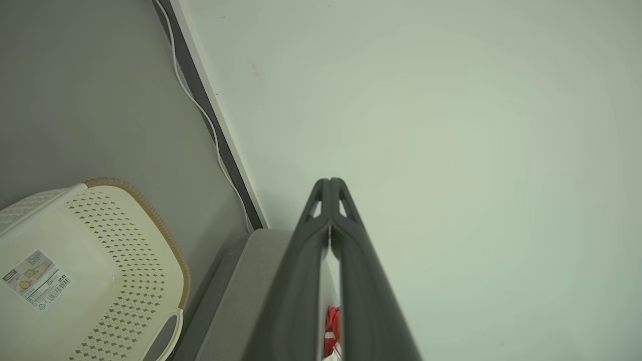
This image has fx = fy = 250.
Quick one: depth of pixel [466, 261]? Answer in a sentence.
The distance from the camera to pixel [466, 261] is 89.2 cm.
How far into the scene is pixel [83, 144], counting from the camera? Answer in a sentence.
The photo places pixel [83, 144] at a depth of 41.0 cm.
Can you tell if pixel [451, 62] is more than 91 cm away from the camera? Yes or no?
no
Find the depth of pixel [232, 319]. Answer in a sentence.
The camera is separated from pixel [232, 319] by 58.3 cm.
